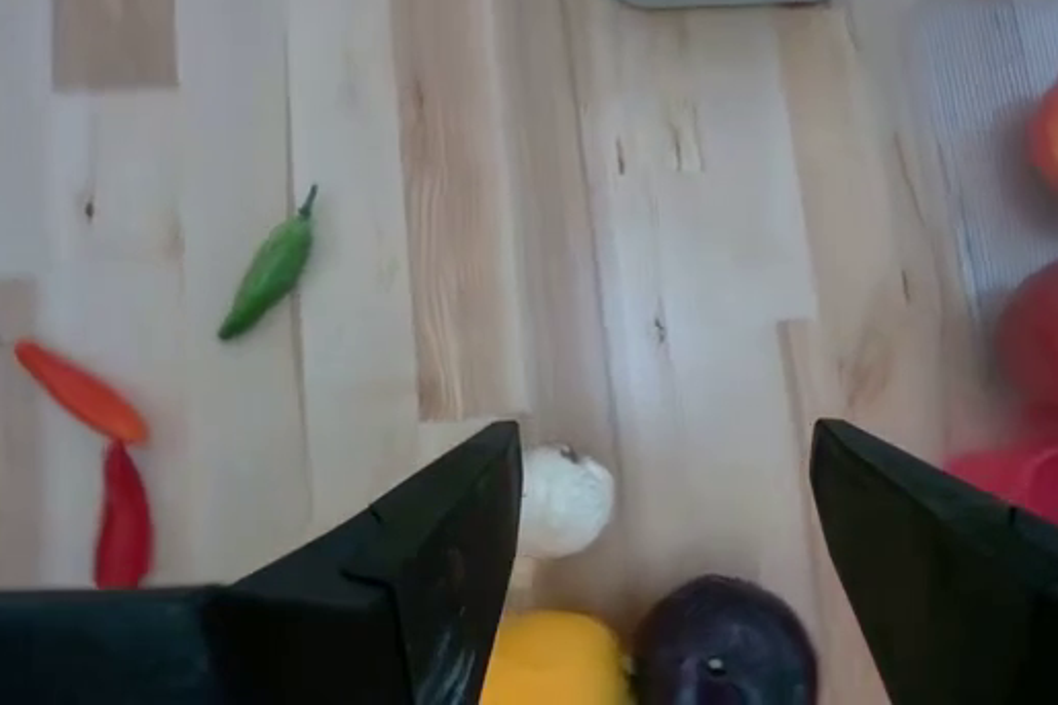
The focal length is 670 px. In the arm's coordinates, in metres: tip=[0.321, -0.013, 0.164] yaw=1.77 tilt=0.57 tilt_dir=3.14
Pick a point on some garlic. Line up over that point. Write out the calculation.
Garlic: pixel (559, 498)
Going straight down, the gripper lands at: (584, 462)
Offset right in the picture ≈ -0.010 m
Offset up in the picture ≈ -0.012 m
Picture right, in the arm's axes = (cos(yaw), sin(yaw)) = (cos(1.77), sin(1.77)) = (-0.198, 0.980)
Picture up, in the arm's axes = (-sin(yaw), cos(yaw)) = (-0.980, -0.198)
Move = offset right · picture right + offset up · picture up = -0.010 · (-0.198, 0.980) + (-0.012) · (-0.980, -0.198) = (0.014, -0.007) m
New position = tip + move = (0.321, -0.013) + (0.014, -0.007) = (0.335, -0.020) m
Distance to move = √(0.014² + (-0.007)²) = 0.016 m
Lined up already (within 0.02 m)? 0.016 < 0.02, so yes
